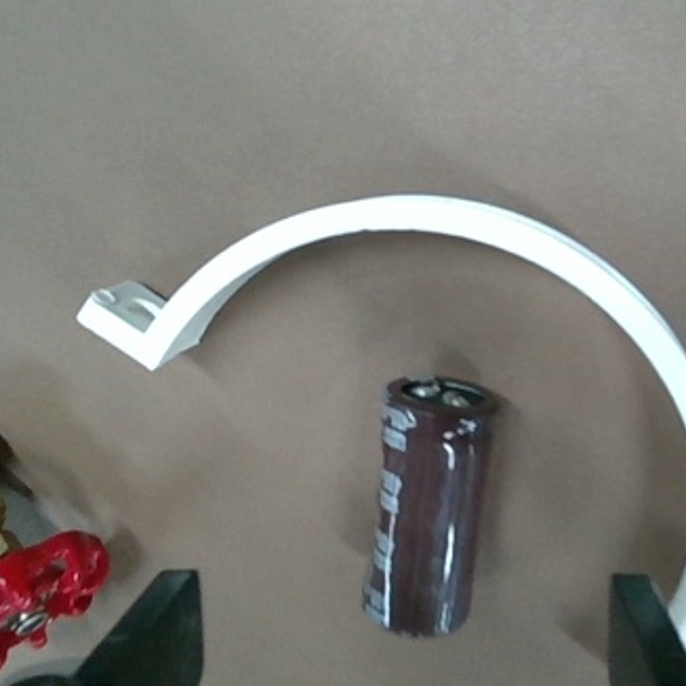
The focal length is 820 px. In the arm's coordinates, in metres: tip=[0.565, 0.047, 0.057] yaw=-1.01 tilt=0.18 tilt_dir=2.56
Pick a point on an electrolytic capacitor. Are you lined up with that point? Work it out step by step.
Electrolytic capacitor: pixel (430, 508)
Where the gripper would land: (437, 550)
Error right in the picture ≈ -0.003 m
Error up in the picture ≈ 0.011 m
Picture right, in the arm's axes = (cos(yaw), sin(yaw)) = (cos(-1.01), sin(-1.01)) = (0.532, -0.847)
Picture up, in the arm's axes = (-sin(yaw), cos(yaw)) = (0.847, 0.532)
Move = error right · picture right + error up · picture up = -0.003 · (0.532, -0.847) + 0.011 · (0.847, 0.532) = (0.008, 0.008) m
New position = tip + move = (0.565, 0.047) + (0.008, 0.008) = (0.573, 0.055) m
Length of the move = √(0.008² + 0.008²) = 0.011 m
Lined up (within 0.02 m)? 0.011 < 0.02, so yes
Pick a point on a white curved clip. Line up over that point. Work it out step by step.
White curved clip: pixel (470, 226)
Where the gripper would land: (437, 550)
Error right in the picture ≈ 0.008 m
Error up in the picture ≈ 0.079 m
Picture right, in the arm's axes = (cos(yaw), sin(yaw)) = (cos(-1.01), sin(-1.01)) = (0.532, -0.847)
Picture up, in the arm's axes = (-sin(yaw), cos(yaw)) = (0.847, 0.532)
Move = error right · picture right + error up · picture up = 0.008 · (0.532, -0.847) + 0.079 · (0.847, 0.532) = (0.071, 0.035) m
New position = tip + move = (0.565, 0.047) + (0.071, 0.035) = (0.636, 0.082) m
Length of the move = √(0.071² + 0.035²) = 0.079 m
Lined up before the move (within 0.02 m)? 0.079 ≥ 0.02, so no
